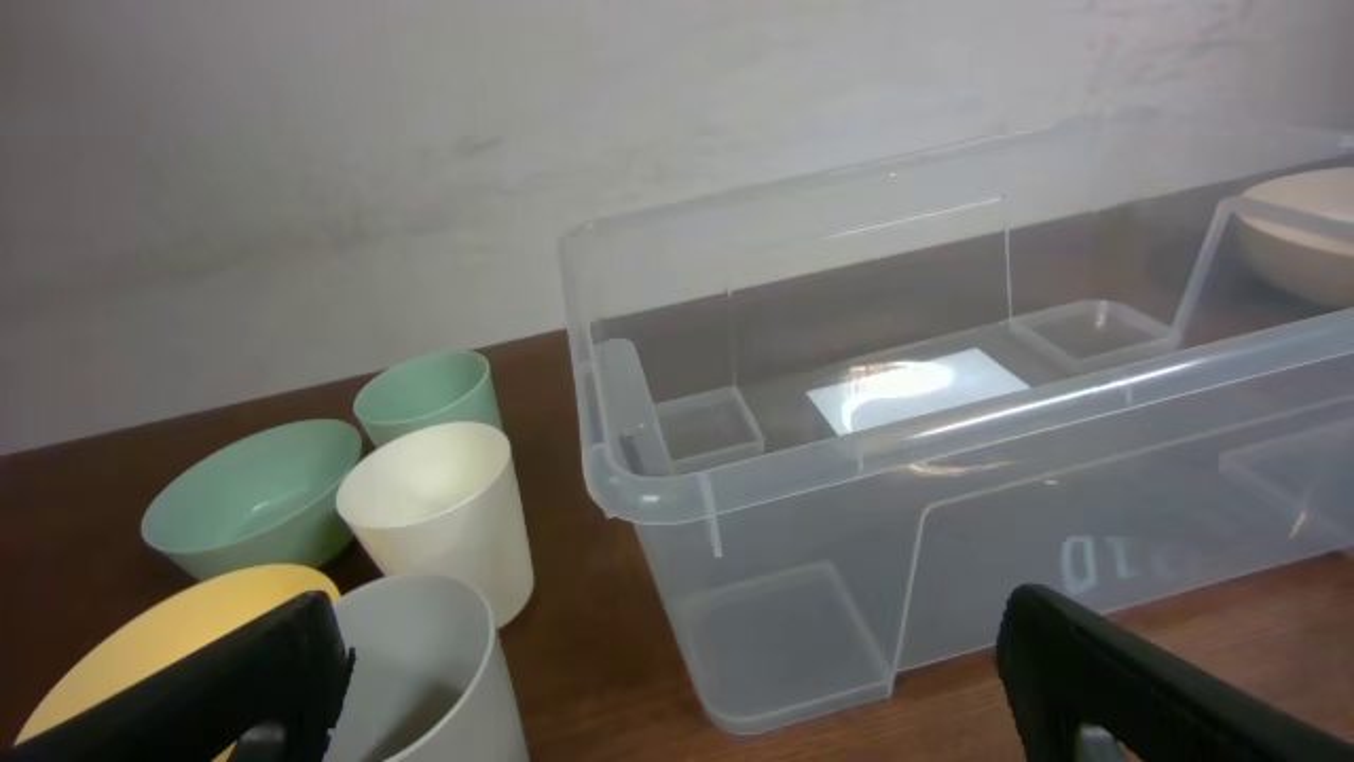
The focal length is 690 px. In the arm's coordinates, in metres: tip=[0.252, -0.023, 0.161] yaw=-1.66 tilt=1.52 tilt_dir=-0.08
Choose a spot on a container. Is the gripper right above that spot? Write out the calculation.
Container: pixel (957, 384)
Where the gripper would land: below the image
Error right in the image: about 0.152 m
Error up in the image: about 0.318 m
Image right, in the arm's axes = (cos(yaw), sin(yaw)) = (cos(-1.66), sin(-1.66)) = (-0.089, -0.996)
Image up, in the arm's axes = (-sin(yaw), cos(yaw)) = (0.996, -0.089)
Move = error right * image right + error up * image up = 0.152 * (-0.089, -0.996) + 0.318 * (0.996, -0.089) = (0.303, -0.180) m
New position = tip + move = (0.252, -0.023) + (0.303, -0.180) = (0.555, -0.203) m
Length of the move = sqrt(0.303^2 + (-0.180)^2) = 0.352 m
Lined up (within 0.02 m)? 0.352 >= 0.02, so no
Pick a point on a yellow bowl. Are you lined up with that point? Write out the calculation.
Yellow bowl: pixel (218, 604)
Where the gripper would land: below the image
Error right in the image: about -0.237 m
Error up in the image: about 0.158 m
Image right, in the arm's axes = (cos(yaw), sin(yaw)) = (cos(-1.66), sin(-1.66)) = (-0.089, -0.996)
Image up, in the arm's axes = (-sin(yaw), cos(yaw)) = (0.996, -0.089)
Move = error right * image right + error up * image up = -0.237 * (-0.089, -0.996) + 0.158 * (0.996, -0.089) = (0.178, 0.222) m
New position = tip + move = (0.252, -0.023) + (0.178, 0.222) = (0.430, 0.199) m
Length of the move = sqrt(0.178^2 + 0.222^2) = 0.285 m
Lined up (within 0.02 m)? 0.285 >= 0.02, so no
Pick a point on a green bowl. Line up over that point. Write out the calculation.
Green bowl: pixel (242, 515)
Where the gripper would land: below the image
Error right in the image: about -0.308 m
Error up in the image: about 0.270 m
Image right, in the arm's axes = (cos(yaw), sin(yaw)) = (cos(-1.66), sin(-1.66)) = (-0.089, -0.996)
Image up, in the arm's axes = (-sin(yaw), cos(yaw)) = (0.996, -0.089)
Move = error right * image right + error up * image up = -0.308 * (-0.089, -0.996) + 0.270 * (0.996, -0.089) = (0.296, 0.283) m
New position = tip + move = (0.252, -0.023) + (0.296, 0.283) = (0.548, 0.260) m
Length of the move = sqrt(0.296^2 + 0.283^2) = 0.410 m
Lined up already (within 0.02 m)? 0.410 >= 0.02, so no
